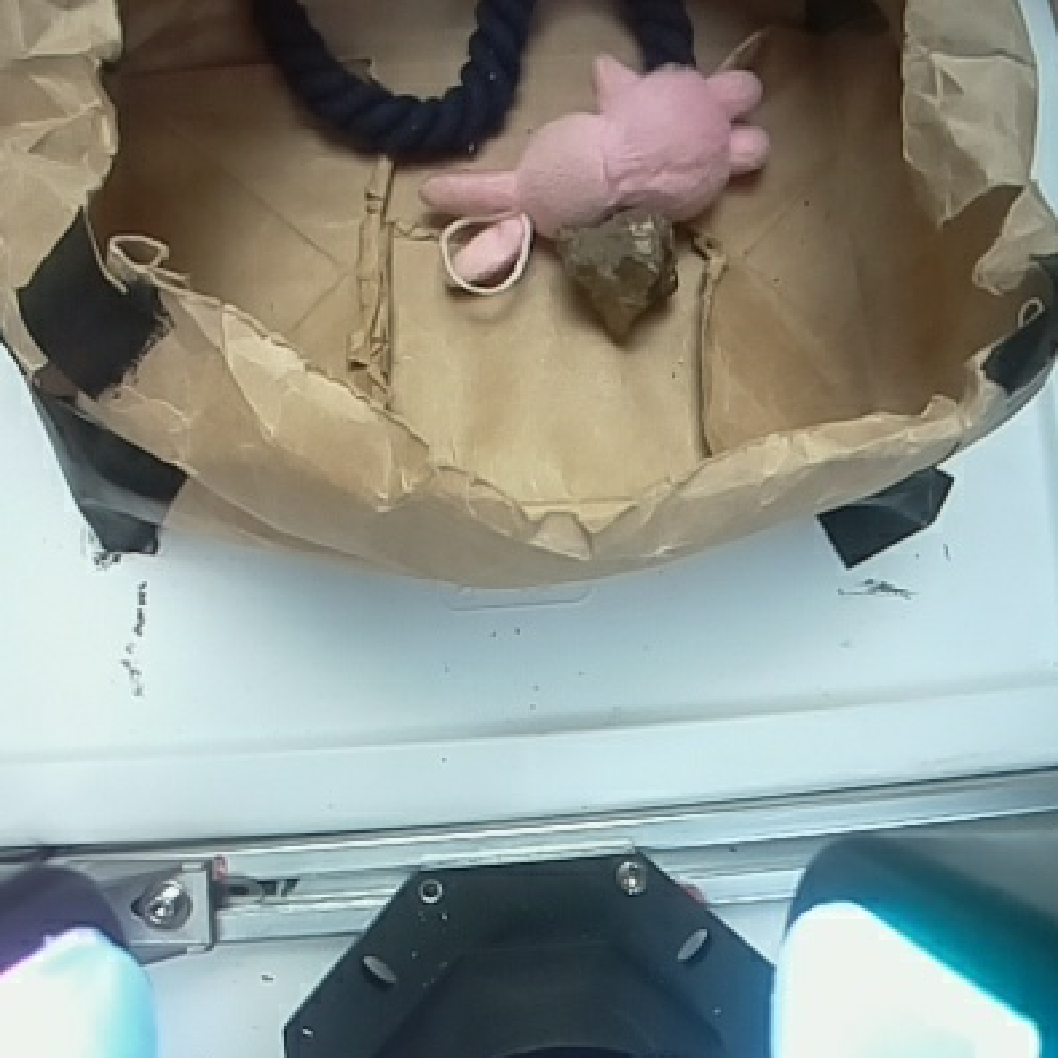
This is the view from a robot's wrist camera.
**How far should the jaws open to grab the rock in millimeters? Return JSON.**
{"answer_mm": 30}

